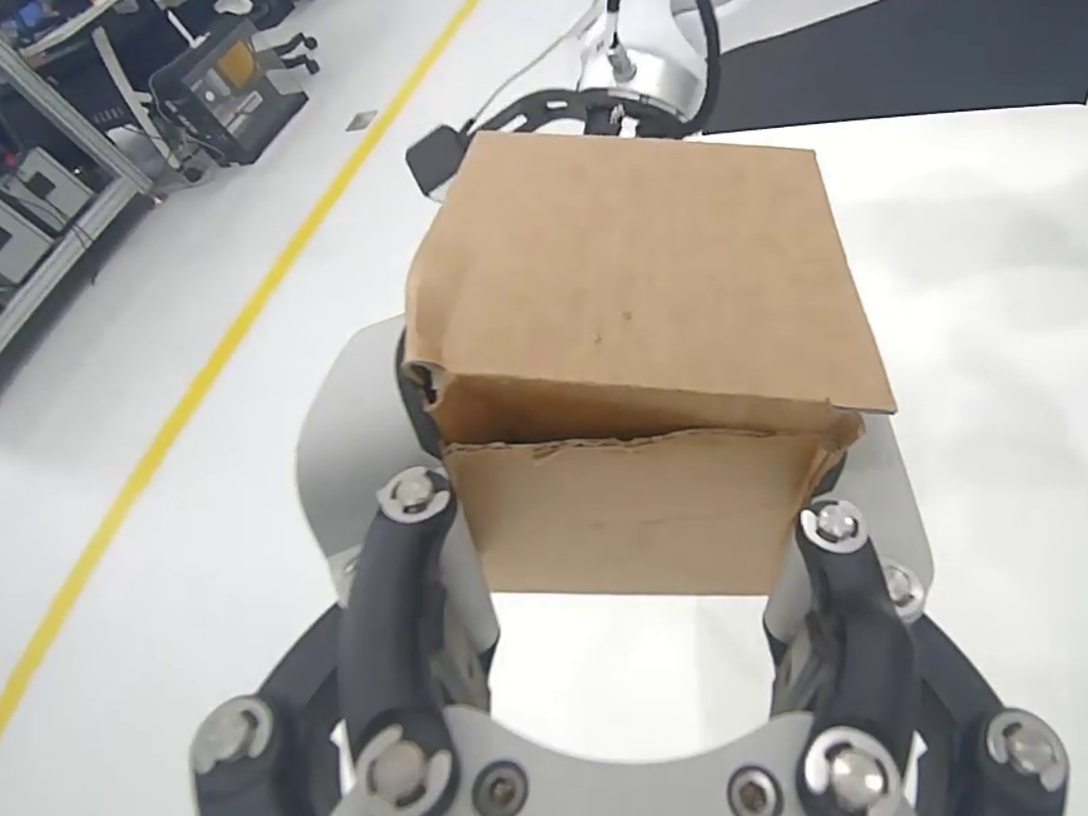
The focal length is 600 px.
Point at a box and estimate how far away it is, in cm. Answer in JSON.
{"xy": [643, 346], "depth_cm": 10.3}
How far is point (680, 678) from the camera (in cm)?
38.0
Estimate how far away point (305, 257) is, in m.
2.061
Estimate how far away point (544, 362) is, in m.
0.099
